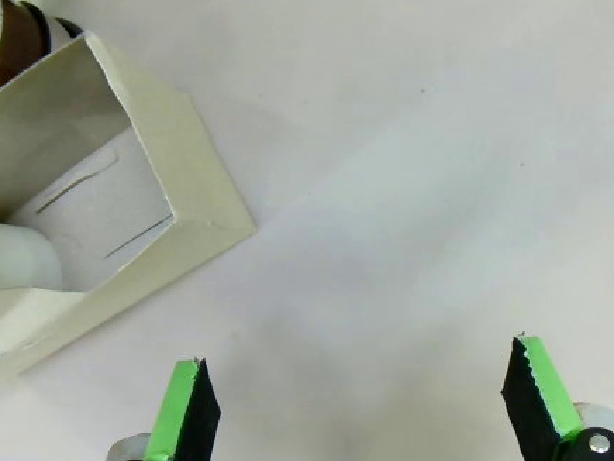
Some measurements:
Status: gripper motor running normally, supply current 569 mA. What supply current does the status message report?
The status message reports a supply current of 569 mA.

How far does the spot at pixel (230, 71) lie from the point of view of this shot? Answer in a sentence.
It's about 0.256 meters away.

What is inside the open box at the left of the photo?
A smooth white object is partly visible inside the box.

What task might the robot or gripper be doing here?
Possibly putting items in or out of a box

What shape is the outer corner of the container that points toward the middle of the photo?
It is an angular, pointed corner.

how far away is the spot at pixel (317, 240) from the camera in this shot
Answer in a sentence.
It's about 0.243 meters away.

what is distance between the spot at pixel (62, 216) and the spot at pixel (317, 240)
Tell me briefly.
~0.147 meters

